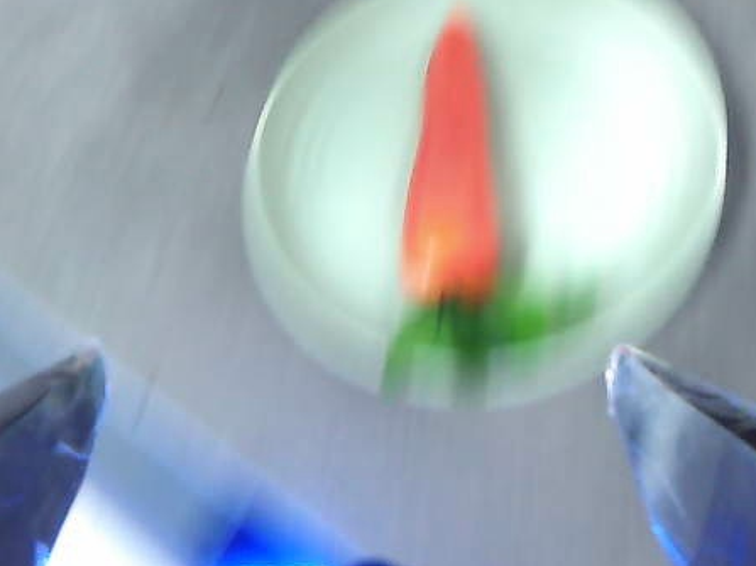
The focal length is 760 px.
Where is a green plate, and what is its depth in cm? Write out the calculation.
Location: (609, 129)
Edge pixels: (254, 138), (720, 197)
Size in the image = sqrt((720 - 254)^2 + (197 - 138)^2) = 470 px
Actual size ≈ 20.1 cm
Distance from the camera = focal length * actual size / size in the image = 760 * 20.1 / 470 = 32.5 cm
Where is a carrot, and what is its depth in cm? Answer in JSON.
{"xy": [452, 218], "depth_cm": 29.4}
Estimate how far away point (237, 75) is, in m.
0.396
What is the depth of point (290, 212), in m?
0.362
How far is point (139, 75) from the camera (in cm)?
41.5
